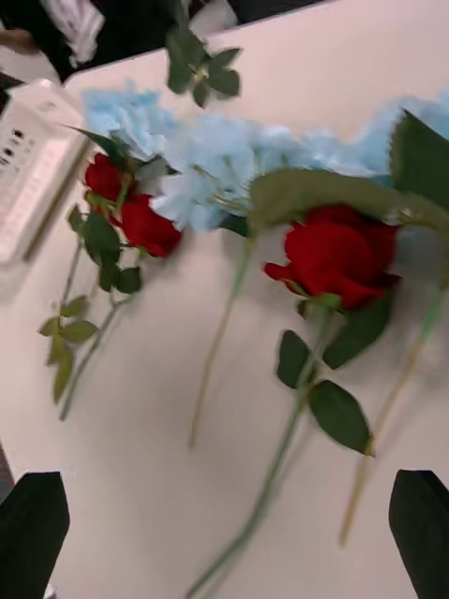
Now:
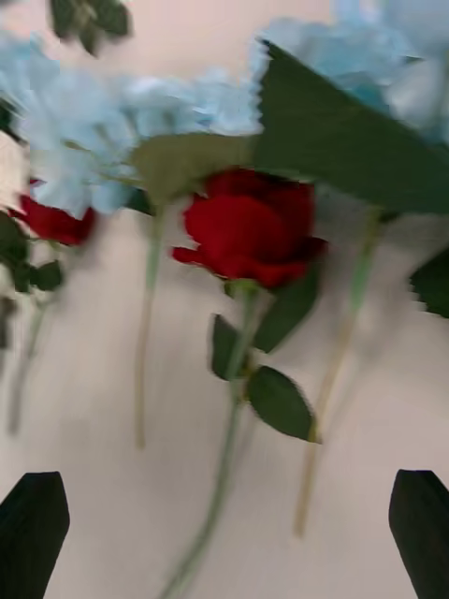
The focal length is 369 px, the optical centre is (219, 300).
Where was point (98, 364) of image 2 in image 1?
[162, 364]
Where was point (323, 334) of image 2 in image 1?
[387, 359]
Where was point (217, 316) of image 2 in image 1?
[287, 332]
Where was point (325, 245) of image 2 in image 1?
[400, 280]
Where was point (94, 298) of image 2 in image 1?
[167, 305]
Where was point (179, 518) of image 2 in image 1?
[220, 515]
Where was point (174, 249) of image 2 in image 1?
[266, 264]
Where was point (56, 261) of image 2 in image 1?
[138, 268]
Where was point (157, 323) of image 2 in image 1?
[227, 333]
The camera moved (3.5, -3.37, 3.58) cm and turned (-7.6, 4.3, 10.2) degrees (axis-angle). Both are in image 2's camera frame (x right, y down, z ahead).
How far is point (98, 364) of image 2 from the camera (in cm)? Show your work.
Same point in image 1: (162, 364)
Lens distortion: small
With the camera's turn undone = (162, 364) rotated by (7.6, -4.3, -10.2) degrees = (142, 327)
Disparity in x = 142 − 98 = 44 px
Pixels from centre = 142 − 219 = -77 px
Depth = (focal length × move right − pixels from centre × move ahead) ÷ disparity = (369 × 3.5 − (-77) × 3.58) ÷ 44 = (1291.5 − (-275.66)) ÷ 44 = 1567.16 ÷ 44 = 35.6 cm
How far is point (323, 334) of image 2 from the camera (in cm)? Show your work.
Same point in image 1: (387, 359)
Lens distortion: small
With the camera's turn undone = (387, 359) rotated by (7.6, -4.3, -10.2) degrees = (357, 282)
Disparity in y = 282 − 334 = -52 px
Pixels from centre = 282 − 300 = -18 px
Depth = (focal length × move down − pixels from centre × move ahead) ÷ disparity = (369 × (-3.37) − (-18) × 3.58) ÷ (-52) = (-1243.53 − (-64.44)) ÷ (-52) = -1179.09 ÷ (-52) = 22.7 cm
